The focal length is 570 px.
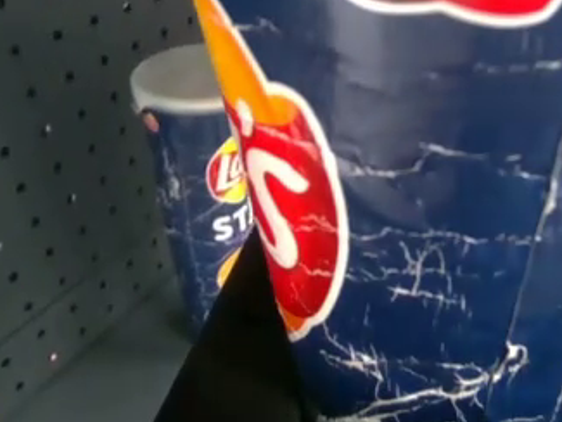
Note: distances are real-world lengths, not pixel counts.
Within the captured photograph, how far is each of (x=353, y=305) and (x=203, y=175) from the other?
0.26 meters

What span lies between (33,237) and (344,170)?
0.35m

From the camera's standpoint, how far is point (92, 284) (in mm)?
415

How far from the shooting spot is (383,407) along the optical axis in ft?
0.22

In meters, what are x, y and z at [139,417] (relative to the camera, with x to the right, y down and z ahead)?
(-0.088, 0.132, 0.384)

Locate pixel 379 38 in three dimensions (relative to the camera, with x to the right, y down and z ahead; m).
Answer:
(0.008, -0.013, 0.043)

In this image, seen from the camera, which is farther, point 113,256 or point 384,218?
point 113,256

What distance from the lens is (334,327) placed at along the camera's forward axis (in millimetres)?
64

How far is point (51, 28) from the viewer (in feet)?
1.10

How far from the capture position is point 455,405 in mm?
65

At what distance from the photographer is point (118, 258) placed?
42.6 cm

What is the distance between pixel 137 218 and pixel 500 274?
1.295 feet

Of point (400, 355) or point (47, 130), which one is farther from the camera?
point (47, 130)

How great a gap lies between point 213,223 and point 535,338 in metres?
0.28

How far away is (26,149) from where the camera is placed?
13.54 inches

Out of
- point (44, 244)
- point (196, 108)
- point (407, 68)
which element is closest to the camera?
point (407, 68)

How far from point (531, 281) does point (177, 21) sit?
15.44 inches

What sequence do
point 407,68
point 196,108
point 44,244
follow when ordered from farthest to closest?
point 44,244
point 196,108
point 407,68

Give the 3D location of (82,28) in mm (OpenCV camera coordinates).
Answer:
(-115, -107, 351)

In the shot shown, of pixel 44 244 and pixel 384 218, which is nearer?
pixel 384 218

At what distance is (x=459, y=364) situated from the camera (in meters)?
0.06

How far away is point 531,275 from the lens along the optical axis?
0.171 feet

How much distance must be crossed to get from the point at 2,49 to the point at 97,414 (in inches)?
8.99
